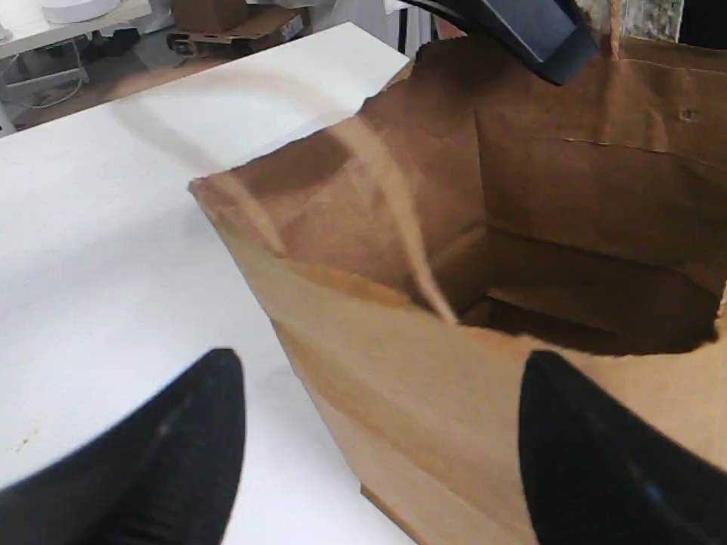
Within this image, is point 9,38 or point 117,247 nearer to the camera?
point 117,247

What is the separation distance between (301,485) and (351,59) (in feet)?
2.23

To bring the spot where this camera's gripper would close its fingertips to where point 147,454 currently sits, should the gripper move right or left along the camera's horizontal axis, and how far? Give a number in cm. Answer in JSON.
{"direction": "left", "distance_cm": 2.8}

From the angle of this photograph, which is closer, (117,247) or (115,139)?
(117,247)

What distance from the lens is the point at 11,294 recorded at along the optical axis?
27.00 inches

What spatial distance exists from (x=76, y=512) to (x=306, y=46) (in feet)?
3.42

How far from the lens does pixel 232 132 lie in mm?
868

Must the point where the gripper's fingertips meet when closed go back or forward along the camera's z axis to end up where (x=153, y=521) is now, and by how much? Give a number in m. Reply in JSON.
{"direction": "back", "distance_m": 0.043}

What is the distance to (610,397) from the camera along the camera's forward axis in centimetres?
9.9

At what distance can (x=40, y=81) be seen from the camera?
329.7 centimetres

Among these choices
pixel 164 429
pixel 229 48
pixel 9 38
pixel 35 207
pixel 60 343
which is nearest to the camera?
pixel 164 429

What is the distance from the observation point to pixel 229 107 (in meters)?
0.93

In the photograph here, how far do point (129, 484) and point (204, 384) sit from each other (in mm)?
27

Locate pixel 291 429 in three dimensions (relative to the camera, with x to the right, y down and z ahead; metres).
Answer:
(-0.052, 0.114, 0.512)

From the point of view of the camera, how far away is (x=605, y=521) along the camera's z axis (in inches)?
3.24

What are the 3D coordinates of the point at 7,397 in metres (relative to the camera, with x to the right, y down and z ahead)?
(-0.290, 0.101, 0.583)

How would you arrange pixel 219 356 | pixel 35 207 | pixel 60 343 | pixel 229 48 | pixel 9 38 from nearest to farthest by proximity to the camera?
pixel 219 356
pixel 60 343
pixel 35 207
pixel 9 38
pixel 229 48

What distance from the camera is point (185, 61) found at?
3254 mm

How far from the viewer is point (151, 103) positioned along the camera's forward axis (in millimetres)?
968

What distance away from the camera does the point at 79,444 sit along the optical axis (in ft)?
1.75

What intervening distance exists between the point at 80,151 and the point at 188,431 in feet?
2.89

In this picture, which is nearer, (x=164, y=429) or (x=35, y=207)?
(x=164, y=429)

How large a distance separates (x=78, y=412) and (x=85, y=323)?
105mm

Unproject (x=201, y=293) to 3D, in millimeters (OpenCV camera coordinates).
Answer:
(-150, 19, 644)

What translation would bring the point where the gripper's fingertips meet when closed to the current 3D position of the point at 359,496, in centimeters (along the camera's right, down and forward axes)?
(-0.6, 12.4, 34.1)

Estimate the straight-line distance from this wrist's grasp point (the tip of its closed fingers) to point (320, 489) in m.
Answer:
0.37

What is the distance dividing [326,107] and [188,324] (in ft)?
1.27
